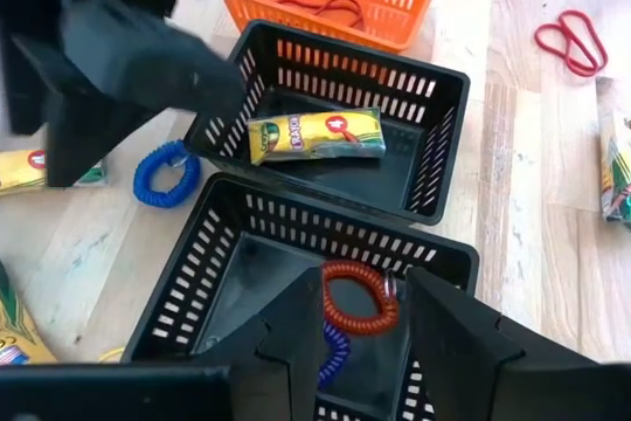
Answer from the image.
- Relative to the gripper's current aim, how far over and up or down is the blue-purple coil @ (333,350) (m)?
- Left: 0.007m; down: 0.096m
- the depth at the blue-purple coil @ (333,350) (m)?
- Roughly 0.223m
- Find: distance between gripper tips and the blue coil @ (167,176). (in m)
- Roughly 0.210m
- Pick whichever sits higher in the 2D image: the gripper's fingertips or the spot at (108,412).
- The gripper's fingertips
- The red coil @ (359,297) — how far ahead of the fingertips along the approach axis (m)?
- Roughly 0.112m
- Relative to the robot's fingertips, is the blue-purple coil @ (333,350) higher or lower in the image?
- Lower
